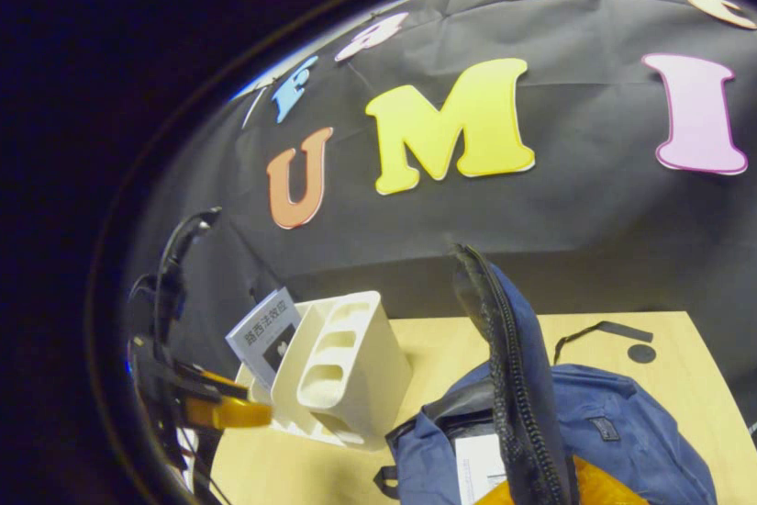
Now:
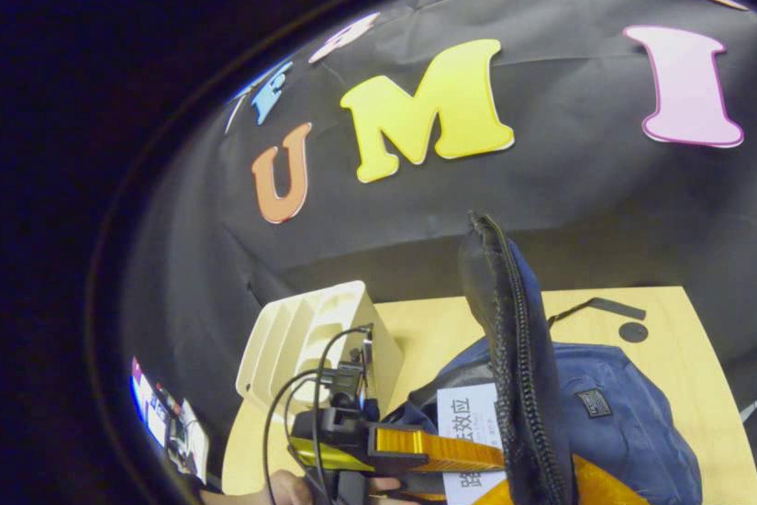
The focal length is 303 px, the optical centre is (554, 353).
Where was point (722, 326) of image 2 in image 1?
[725, 348]
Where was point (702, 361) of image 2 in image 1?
[709, 380]
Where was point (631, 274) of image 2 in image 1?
[640, 298]
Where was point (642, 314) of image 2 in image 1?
[649, 337]
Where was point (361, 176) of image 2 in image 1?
[380, 188]
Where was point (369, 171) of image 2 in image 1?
[388, 183]
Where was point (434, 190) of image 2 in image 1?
[453, 207]
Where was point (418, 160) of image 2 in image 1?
[440, 176]
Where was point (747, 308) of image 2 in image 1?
[749, 330]
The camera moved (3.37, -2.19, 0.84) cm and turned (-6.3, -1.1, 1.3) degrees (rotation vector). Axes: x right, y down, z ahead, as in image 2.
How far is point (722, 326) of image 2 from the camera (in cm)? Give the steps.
Same point in image 1: (725, 348)
Lens distortion: too large to triangulate
Depth by eye ≈ 64.2 cm
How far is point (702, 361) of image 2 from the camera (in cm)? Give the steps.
Same point in image 1: (709, 380)
Lens distortion: too large to triangulate
Depth by eye ≈ 50.6 cm
